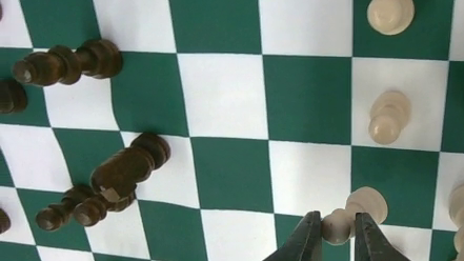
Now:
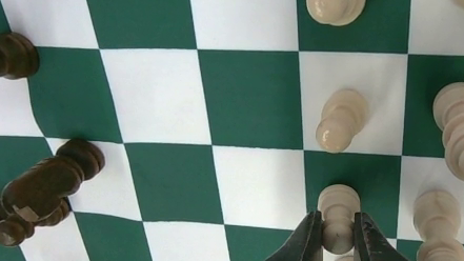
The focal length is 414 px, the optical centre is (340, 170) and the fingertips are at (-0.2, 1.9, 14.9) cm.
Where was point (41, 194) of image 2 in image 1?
[121, 178]
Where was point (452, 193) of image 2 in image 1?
out of view
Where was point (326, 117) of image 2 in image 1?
[376, 114]
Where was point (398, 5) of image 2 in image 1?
[441, 18]
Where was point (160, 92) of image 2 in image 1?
[226, 91]
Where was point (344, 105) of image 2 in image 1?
[391, 104]
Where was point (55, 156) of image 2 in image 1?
[130, 147]
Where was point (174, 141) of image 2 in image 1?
[234, 136]
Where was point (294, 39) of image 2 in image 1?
[348, 46]
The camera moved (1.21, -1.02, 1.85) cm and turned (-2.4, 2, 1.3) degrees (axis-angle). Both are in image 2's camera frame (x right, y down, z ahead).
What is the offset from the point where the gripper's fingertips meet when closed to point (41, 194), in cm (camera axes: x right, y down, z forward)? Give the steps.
In image 1: (121, 178)
Lens distortion: small
With the camera's turn undone = (121, 178) rotated by (2.4, -2, -1.3) degrees = (102, 166)
Disparity in x = 102 - 41 = 61 px
Pixels from centre = 102 - 340 = -238 px
Depth = (focal length · move right - pixels from centre · move ahead) / disparity = (414 · 1.21 - (-238) · 1.85) / 61 = (500.94 - (-440.3)) / 61 = 941.24 / 61 = 15.4 cm
Right of the camera ≈ -11.3 cm
Down from the camera ≈ 0.9 cm
From the fingertips = (right, down, depth) - fingertips = (-11.3, 0.9, 15.4) - (-0.2, 1.9, 14.9) = (-11.1, -1.0, 0.5) cm
If I closed now, would that point be between the fingertips? no
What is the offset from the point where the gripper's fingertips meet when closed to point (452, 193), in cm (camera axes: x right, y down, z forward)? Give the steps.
In image 1: out of view, so can't triangulate
Depth by eye ≈ 15.6 cm
Right of the camera = (x - centre x) · depth / focal length = (452 - 340) · 15.6 / 414 = 4.2 cm
Down from the camera = (y - centre y) · depth / focal length = (193 - 170) · 15.6 / 414 = 0.9 cm
From the fingertips = (right, down, depth) - fingertips = (4.2, 0.9, 15.6) - (-0.2, 1.9, 14.9) = (4.4, -1.0, 0.7) cm
If I closed now, would that point be between the fingertips? maybe
